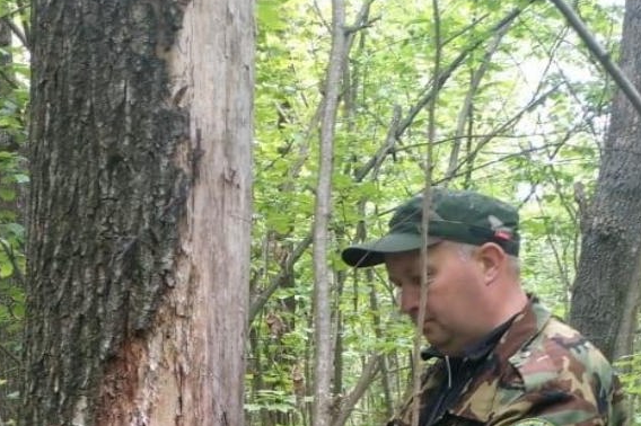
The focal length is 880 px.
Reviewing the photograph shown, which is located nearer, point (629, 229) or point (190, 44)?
point (190, 44)

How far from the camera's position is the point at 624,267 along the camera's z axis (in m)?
5.45

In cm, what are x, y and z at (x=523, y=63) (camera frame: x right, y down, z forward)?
(171, -127, 743)

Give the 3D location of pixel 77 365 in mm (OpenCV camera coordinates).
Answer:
(-435, 273, 1563)

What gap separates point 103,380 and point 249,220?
0.40 meters

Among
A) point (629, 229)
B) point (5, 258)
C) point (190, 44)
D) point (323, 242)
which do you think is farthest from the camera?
point (629, 229)

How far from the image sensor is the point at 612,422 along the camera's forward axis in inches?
84.8

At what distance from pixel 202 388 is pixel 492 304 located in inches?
38.1

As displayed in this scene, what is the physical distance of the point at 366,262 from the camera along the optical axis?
2534 millimetres

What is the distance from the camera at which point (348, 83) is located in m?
6.02

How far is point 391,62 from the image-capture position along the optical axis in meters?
6.24

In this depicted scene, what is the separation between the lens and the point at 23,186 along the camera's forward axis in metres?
4.71

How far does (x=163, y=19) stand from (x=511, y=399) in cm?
115

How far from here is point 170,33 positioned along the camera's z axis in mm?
1605

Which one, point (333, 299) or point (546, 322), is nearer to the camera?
point (546, 322)

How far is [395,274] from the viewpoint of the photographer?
2.38 m

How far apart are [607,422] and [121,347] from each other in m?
1.20

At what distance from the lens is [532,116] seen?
7.78 m

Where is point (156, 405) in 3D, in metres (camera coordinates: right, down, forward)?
(-0.29, 0.34, 1.53)

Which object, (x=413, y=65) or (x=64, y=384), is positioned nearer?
(x=64, y=384)

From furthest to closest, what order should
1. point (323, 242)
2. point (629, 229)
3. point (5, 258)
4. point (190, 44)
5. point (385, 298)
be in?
point (385, 298) > point (629, 229) > point (5, 258) > point (190, 44) > point (323, 242)

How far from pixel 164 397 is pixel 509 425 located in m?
0.82

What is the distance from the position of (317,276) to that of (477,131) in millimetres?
6453
